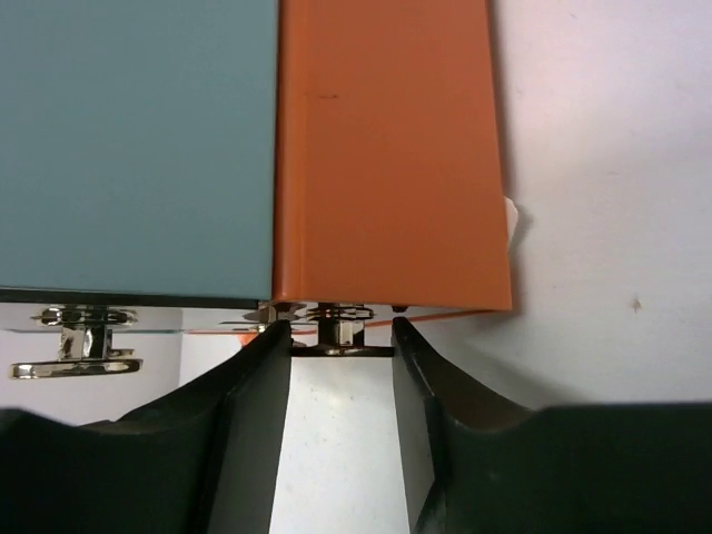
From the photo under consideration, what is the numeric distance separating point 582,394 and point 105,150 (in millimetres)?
122

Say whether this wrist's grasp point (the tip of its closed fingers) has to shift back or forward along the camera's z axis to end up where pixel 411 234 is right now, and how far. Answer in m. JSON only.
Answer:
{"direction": "back", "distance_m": 0.036}

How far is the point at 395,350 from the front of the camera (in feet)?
0.420

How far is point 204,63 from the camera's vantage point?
9.6 centimetres

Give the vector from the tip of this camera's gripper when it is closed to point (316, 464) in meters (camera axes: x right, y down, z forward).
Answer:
(-0.019, 0.092, 0.102)

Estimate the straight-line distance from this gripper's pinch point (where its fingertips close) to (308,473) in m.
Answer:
0.152

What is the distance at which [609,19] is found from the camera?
0.113m

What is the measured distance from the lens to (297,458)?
278 millimetres

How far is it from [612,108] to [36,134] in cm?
12.8

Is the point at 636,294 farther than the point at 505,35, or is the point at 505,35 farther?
the point at 505,35

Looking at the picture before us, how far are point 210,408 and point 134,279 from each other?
0.029 m

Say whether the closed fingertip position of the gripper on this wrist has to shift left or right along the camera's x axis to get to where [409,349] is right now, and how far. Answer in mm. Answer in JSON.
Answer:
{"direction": "right", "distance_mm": 18}

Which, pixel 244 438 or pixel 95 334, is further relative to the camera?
pixel 95 334

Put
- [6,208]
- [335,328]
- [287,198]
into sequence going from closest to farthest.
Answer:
[6,208], [287,198], [335,328]

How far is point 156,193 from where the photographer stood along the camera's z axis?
0.286 feet

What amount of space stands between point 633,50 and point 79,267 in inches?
5.20

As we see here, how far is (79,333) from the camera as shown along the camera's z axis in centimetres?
10.5

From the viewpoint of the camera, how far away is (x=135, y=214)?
8.5 cm

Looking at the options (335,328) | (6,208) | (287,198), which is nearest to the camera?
(6,208)

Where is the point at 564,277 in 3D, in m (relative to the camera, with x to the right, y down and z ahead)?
(0.056, 0.002, 0.118)

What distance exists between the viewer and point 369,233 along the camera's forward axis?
0.353 ft

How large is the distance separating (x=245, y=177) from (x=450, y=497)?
0.073 metres

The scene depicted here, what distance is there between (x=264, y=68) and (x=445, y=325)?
0.104 metres

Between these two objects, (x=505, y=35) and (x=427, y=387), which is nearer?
(x=427, y=387)

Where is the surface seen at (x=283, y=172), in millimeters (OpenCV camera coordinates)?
(-17, -22, 101)

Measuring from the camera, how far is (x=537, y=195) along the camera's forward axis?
0.422ft

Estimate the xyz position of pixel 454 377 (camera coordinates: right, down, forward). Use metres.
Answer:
(0.020, 0.022, 0.091)
